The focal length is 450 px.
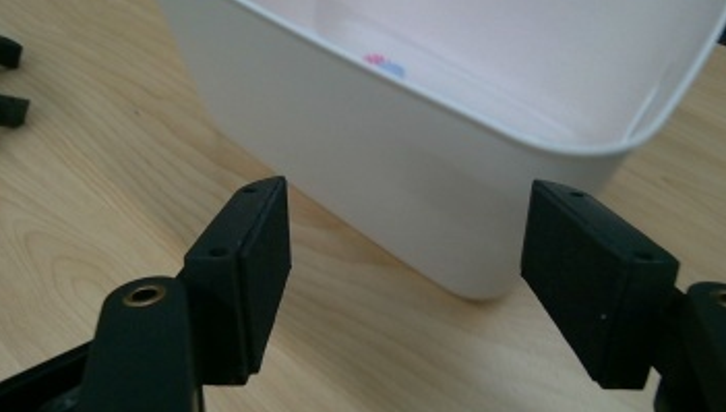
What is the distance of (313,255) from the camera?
27.7 centimetres

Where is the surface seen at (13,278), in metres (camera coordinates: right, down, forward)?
(-0.210, 0.044, 0.273)

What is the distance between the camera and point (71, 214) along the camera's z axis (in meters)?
0.296

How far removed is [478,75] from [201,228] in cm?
23.0

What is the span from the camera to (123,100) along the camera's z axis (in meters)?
0.351

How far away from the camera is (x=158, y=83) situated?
36.0cm

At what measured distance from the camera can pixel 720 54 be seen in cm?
37.0

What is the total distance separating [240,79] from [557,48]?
0.204m

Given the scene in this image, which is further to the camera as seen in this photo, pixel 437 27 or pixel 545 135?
pixel 437 27

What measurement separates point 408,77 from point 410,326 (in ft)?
0.636

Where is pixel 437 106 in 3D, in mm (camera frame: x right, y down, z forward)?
(24, -32, 144)

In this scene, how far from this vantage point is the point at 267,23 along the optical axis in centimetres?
17.0

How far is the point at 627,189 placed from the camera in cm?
30.1

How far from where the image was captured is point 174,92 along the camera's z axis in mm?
355

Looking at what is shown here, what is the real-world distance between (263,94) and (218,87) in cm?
5.0

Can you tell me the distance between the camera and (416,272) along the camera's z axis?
0.270 meters

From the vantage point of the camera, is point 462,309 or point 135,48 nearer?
point 462,309

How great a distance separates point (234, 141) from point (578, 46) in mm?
233

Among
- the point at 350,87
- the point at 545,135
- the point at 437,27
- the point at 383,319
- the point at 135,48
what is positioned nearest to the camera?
the point at 350,87

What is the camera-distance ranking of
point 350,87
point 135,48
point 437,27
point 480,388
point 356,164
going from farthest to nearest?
point 135,48 → point 437,27 → point 480,388 → point 356,164 → point 350,87

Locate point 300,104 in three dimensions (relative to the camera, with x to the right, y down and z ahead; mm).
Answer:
(-28, -45, 201)

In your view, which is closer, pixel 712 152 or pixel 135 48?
pixel 712 152

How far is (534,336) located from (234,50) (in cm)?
21.5
